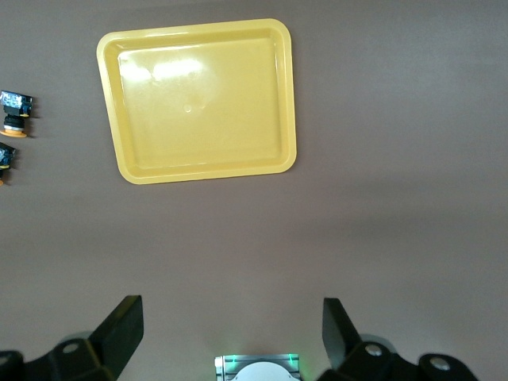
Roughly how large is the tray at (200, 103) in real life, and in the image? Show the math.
Real span ≈ 33.8 cm
Opposite edges: (107, 110), (293, 93)
Span in the image = sqrt((293 - 107)^2 + (110 - 93)^2) = 187 px
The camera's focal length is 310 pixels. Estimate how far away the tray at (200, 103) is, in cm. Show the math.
Distance = focal length * real span / span in the image = 310 * 33.8 / 187 = 56.0 cm
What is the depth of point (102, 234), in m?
0.636
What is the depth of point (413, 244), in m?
0.650
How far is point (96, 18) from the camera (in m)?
0.537
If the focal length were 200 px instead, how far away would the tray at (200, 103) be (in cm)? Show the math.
Distance = focal length * real span / span in the image = 200 * 33.8 / 187 = 36.1 cm
